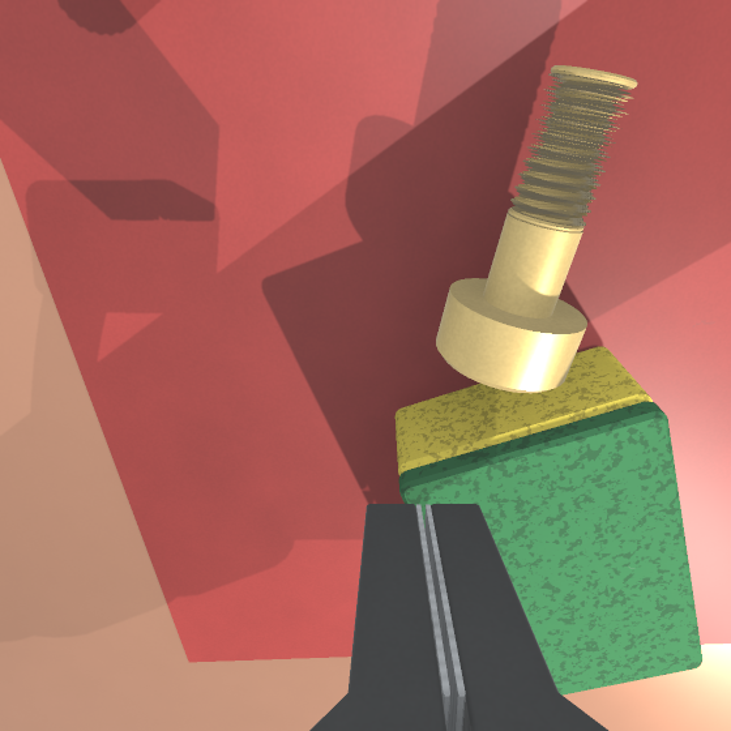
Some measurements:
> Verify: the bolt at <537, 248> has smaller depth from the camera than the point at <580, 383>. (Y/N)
Y
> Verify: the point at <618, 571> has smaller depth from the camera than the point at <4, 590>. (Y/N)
Y
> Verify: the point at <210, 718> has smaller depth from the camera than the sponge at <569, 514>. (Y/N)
N
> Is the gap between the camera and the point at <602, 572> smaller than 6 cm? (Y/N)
N
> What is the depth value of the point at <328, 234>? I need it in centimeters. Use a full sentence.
The point at <328, 234> is at a depth of 12.6 cm.
